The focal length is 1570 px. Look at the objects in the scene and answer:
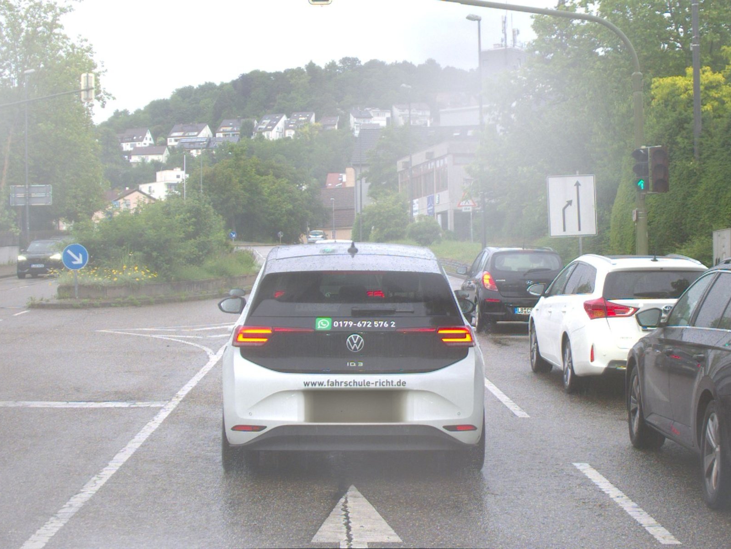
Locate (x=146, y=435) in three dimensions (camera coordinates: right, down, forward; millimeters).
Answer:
(-1757, 1286, 12582)

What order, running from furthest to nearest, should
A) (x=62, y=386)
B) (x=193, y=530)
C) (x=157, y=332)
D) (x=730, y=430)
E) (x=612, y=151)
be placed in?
(x=612, y=151) > (x=157, y=332) > (x=62, y=386) > (x=730, y=430) > (x=193, y=530)

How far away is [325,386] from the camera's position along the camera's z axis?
9.71 m

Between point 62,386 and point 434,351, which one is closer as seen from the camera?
point 434,351

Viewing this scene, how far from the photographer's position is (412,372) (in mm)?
9742

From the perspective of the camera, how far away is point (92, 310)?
109 ft

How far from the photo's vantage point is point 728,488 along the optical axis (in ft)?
29.6

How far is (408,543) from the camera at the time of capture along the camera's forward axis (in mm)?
8171

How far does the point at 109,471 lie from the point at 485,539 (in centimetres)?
341

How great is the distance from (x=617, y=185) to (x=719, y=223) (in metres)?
11.7

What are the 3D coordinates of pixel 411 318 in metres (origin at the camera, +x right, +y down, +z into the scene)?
(0.29, 0.27, 9.78)

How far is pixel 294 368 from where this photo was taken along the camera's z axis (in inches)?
381

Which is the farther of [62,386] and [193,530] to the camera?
[62,386]

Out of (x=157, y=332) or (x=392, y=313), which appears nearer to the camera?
(x=392, y=313)

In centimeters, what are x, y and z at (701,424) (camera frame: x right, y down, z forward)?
(212, 94, 988)

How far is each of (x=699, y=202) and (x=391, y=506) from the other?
2336 cm

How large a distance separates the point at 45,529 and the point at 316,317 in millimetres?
2261

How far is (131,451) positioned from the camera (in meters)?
11.7

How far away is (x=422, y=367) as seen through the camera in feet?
32.1

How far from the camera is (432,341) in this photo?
32.1ft

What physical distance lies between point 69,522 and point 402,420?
2.21 m

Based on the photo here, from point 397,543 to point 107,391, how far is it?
8.64 m

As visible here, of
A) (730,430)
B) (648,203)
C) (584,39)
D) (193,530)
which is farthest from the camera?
(584,39)
